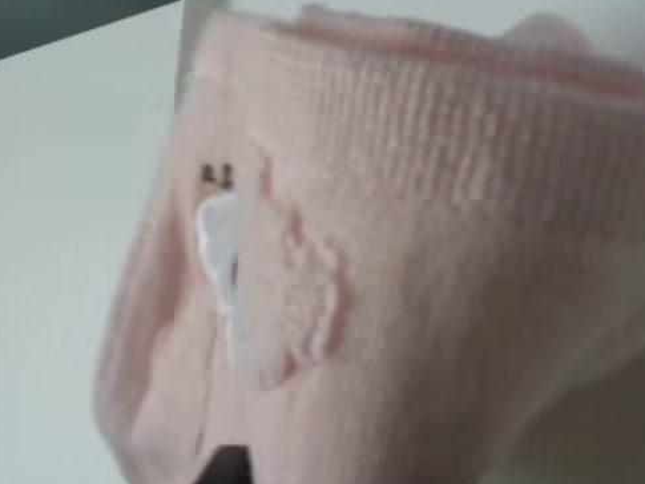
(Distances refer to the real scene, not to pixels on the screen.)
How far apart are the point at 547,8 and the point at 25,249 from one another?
29.2cm

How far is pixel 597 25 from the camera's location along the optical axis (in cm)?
19.3

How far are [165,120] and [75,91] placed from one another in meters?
0.081

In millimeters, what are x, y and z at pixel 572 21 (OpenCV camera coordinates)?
(60, -53, 198)

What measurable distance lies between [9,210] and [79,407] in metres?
0.127

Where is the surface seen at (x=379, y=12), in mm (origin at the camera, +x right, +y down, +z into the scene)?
(17, -68, 242)

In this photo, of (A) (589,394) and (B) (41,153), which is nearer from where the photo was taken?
(A) (589,394)

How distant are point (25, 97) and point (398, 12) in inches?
9.95

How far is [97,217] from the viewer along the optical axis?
0.354m

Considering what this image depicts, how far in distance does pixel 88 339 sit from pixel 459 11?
217mm

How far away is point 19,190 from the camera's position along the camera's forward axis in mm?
414

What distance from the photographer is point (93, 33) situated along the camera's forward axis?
0.375 meters

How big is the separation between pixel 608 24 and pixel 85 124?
0.823ft

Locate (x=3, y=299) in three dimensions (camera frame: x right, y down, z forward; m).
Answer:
(-0.167, 0.030, 0.416)

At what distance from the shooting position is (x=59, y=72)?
1.297ft

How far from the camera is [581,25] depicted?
19.6 cm

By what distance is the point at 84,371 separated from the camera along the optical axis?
0.350 metres

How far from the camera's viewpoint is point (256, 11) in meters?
0.283

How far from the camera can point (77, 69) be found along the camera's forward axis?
382 millimetres
